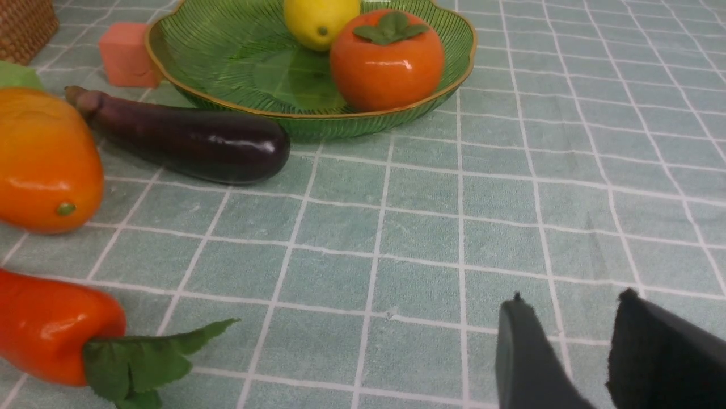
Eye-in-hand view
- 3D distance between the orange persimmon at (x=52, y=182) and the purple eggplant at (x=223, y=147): 3.4 inches
